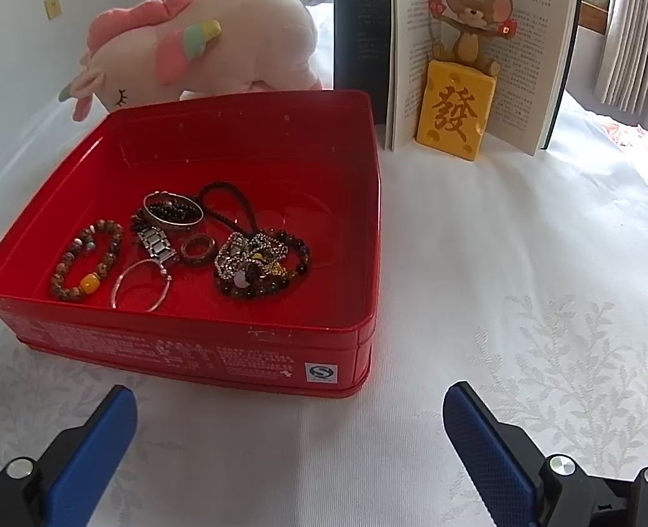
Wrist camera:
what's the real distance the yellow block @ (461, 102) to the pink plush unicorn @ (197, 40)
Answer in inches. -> Approximately 10.4 inches.
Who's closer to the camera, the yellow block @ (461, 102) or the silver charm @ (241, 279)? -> The silver charm.
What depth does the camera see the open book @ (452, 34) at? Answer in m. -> Approximately 0.297 meters.
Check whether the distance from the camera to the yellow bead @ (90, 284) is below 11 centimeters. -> No.
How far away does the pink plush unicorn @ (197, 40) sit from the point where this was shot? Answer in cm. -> Approximately 32.4 centimeters.
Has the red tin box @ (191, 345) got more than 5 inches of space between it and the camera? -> Yes.
